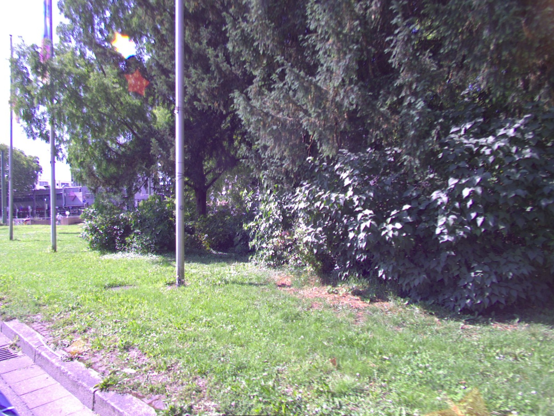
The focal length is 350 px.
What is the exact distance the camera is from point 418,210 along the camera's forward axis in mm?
4319

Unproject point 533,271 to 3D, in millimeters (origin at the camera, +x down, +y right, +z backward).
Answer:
(630, 2585, -3694)

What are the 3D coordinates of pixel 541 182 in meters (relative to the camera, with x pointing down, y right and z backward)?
(-0.26, 2.72, -3.78)

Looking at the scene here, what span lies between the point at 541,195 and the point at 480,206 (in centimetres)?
54

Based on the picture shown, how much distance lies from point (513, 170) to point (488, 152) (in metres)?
0.32

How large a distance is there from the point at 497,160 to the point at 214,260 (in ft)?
24.0

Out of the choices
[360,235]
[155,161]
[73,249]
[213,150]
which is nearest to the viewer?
[360,235]

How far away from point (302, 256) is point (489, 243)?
9.48ft

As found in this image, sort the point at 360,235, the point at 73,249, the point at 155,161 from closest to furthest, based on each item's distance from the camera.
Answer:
the point at 360,235 → the point at 155,161 → the point at 73,249

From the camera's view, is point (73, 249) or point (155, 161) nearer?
point (155, 161)

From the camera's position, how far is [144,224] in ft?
34.2

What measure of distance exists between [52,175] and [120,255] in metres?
4.01

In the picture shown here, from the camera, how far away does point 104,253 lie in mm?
10730

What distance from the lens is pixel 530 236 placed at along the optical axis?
3.96 metres

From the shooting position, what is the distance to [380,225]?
4049mm

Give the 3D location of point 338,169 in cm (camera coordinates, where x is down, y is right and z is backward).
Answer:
(-53, 85, -490)

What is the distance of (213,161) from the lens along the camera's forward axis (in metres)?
11.3

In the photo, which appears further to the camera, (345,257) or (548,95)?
(345,257)

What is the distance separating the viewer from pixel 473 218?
12.4 feet

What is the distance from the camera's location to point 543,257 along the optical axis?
380cm

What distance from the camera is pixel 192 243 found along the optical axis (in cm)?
1094

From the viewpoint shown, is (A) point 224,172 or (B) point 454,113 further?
(A) point 224,172

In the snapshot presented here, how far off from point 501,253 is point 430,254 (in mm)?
699
